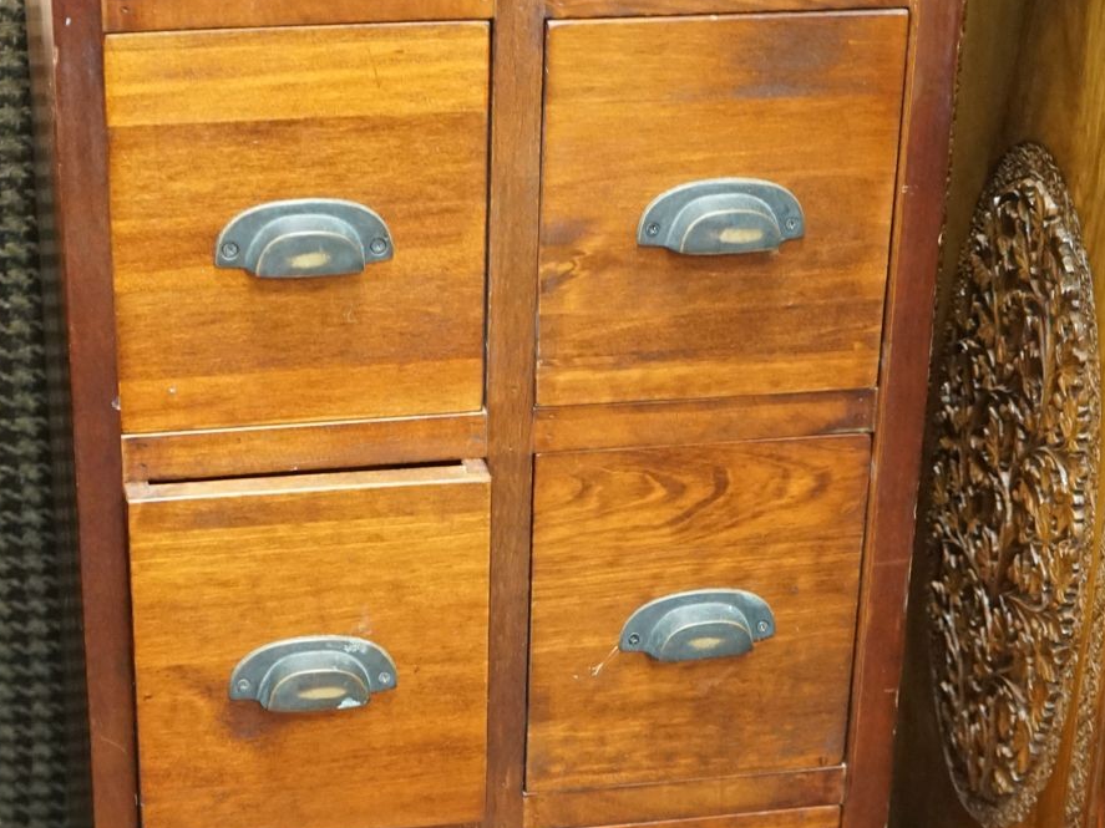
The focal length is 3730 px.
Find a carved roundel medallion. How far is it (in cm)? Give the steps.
Position in the image: (1012, 489)
Opposite edges: (995, 826), (1032, 148)
Size in pixels = √((1032 − 995)² + (826 − 148)²) = 679 px
Real size ≈ 36.2 cm
Depth = focal length × real size / size in pixels = 3730 × 36.2 / 679 = 198.9 cm
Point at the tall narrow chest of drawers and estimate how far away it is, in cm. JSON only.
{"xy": [491, 416], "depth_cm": 182.9}
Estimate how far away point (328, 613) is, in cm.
184.4
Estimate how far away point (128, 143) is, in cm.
173.0
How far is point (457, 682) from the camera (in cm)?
188.1
